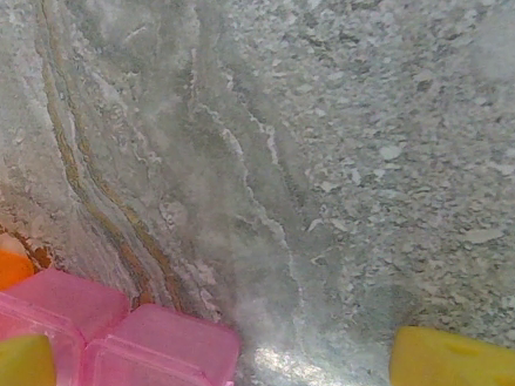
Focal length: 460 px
What's the left-right and up-down distance between where the gripper is pointing and the containers at (112, 367) in centimeters? Use a full sentence. Answer: To aim the arm at the containers at (112, 367), jog it 2.2 cm left and 0.1 cm down.
Looking at this photo, what's the depth of the containers at (112, 367) in centimeters? Use a full sentence. Answer: The distance from the camera to the containers at (112, 367) comes out to 9.1 cm.
